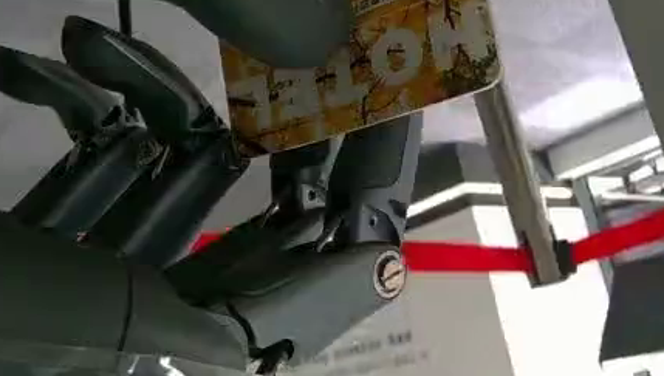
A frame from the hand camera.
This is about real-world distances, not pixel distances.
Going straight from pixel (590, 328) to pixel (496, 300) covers 0.69 metres.
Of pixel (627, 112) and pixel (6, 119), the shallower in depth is pixel (6, 119).
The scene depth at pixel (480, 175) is 3.07 metres.
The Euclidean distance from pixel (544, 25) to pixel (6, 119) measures 1.69 metres.
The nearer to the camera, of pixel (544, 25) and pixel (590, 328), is pixel (544, 25).
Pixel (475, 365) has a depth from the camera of 2.96 metres.
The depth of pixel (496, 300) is 2.92 metres.
